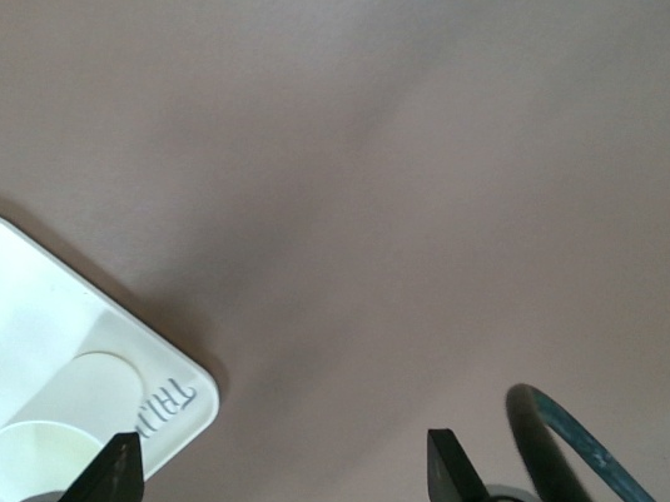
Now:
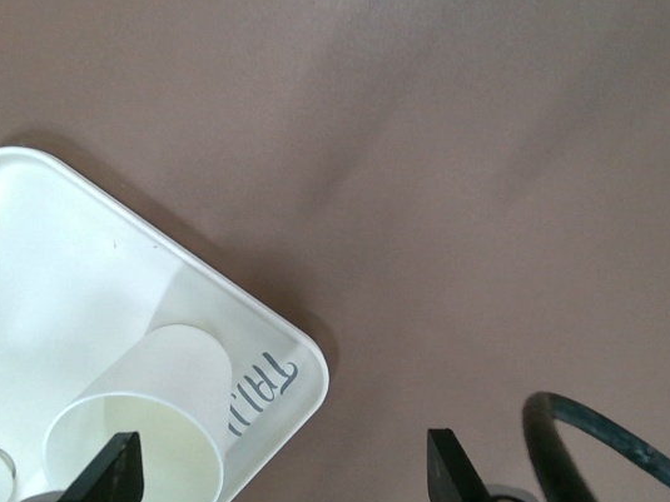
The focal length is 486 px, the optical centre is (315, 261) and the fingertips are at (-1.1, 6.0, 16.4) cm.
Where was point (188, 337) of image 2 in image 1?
[107, 366]
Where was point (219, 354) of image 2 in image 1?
[132, 379]
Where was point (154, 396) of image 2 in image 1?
[72, 424]
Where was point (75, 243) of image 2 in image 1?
[18, 285]
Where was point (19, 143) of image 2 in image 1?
out of view
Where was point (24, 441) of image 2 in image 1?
out of view
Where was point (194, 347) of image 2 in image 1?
[111, 375]
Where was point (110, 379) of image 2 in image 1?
[41, 404]
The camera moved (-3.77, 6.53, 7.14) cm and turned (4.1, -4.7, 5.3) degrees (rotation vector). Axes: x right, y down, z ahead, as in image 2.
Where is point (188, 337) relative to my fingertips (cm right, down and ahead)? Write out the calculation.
Same point in image 1: (107, 366)
Lens distortion: small
Corrected for the turn = (107, 366) rotated by (-4.1, 4.7, -5.3) degrees = (161, 416)
Shift in y = 416 - 337 = 79 px
Pixels from centre = 416 - 261 = 155 px
Depth = (focal length · move down - pixels from centre · move ahead) / shift = (486 · 6.53 - 155 · 7.14) / 79 = (3173.58 - 1106.7) / 79 = 2066.88 / 79 = 26.2 cm
Right of the camera = (x - centre x) · depth / focal length = (188 - 315) · 26.2 / 486 = -6.8 cm
Down from the camera = (y - centre y) · depth / focal length = (337 - 261) · 26.2 / 486 = 4.1 cm
From the fingertips = (right, down, depth) - fingertips = (-6.8, 4.1, 26.2) - (-1.1, 6.0, 16.4) = (-5.7, -1.9, 9.8) cm
Is that point where the fingertips would close? no
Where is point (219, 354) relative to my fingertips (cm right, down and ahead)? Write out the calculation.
Same point in image 1: (132, 379)
Lens distortion: small
Corrected for the turn = (132, 379) rotated by (-4.1, 4.7, -5.3) degrees = (186, 428)
Shift in y = 428 - 354 = 74 px
Pixels from centre = 428 - 261 = 167 px
Depth = (focal length · move down - pixels from centre · move ahead) / shift = (486 · 6.53 - 167 · 7.14) / 74 = (3173.58 - 1192.38) / 74 = 1981.2 / 74 = 26.8 cm
Right of the camera = (x - centre x) · depth / focal length = (219 - 315) · 26.8 / 486 = -5.3 cm
Down from the camera = (y - centre y) · depth / focal length = (354 - 261) · 26.8 / 486 = 5.1 cm
From the fingertips = (right, down, depth) - fingertips = (-5.3, 5.1, 26.8) - (-1.1, 6.0, 16.4) = (-4.2, -0.9, 10.4) cm
Is that point where the fingertips would close? no
